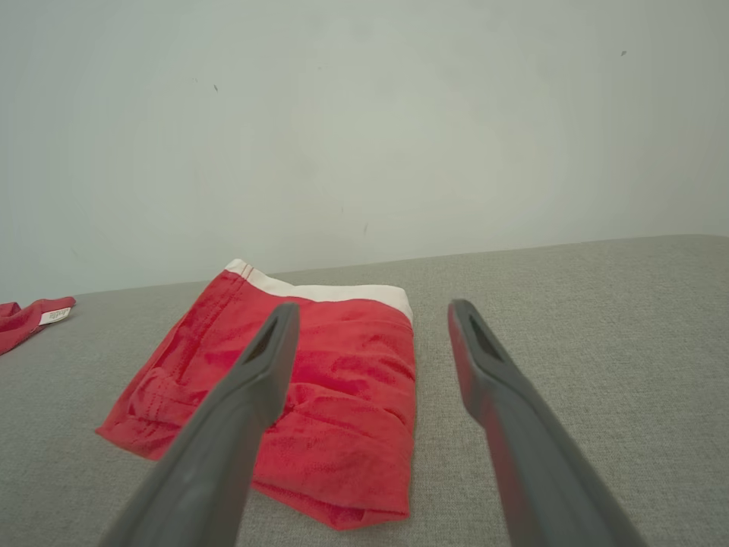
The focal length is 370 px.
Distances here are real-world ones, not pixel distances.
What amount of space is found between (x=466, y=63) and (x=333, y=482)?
54.6 centimetres

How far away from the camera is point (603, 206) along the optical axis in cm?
55.4

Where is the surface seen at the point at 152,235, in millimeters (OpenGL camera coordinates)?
(-393, 69, -713)

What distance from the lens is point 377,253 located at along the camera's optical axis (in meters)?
0.648

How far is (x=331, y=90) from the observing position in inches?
22.20

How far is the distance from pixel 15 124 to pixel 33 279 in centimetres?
32.1

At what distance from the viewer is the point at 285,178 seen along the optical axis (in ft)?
2.057

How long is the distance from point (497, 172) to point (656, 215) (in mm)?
255

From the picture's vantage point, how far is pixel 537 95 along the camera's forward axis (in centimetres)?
51.9

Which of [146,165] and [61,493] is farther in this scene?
[146,165]

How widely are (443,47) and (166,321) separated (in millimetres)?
496

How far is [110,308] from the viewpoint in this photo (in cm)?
49.0

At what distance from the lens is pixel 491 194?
0.578m

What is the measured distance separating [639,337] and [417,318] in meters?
0.171

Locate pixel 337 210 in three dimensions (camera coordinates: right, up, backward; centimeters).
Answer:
(-4.4, 10.5, -63.2)

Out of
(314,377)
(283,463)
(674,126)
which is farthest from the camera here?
(674,126)

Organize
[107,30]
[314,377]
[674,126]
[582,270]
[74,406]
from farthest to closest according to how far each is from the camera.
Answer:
[107,30] > [674,126] > [582,270] > [74,406] > [314,377]

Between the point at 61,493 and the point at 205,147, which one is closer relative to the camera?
the point at 61,493

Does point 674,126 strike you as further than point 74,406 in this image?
Yes

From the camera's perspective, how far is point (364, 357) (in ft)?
0.737

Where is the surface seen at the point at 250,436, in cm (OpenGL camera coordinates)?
(-2.3, -3.3, -7.5)

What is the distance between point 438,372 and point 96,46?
0.714m

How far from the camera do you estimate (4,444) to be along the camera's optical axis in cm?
27.8
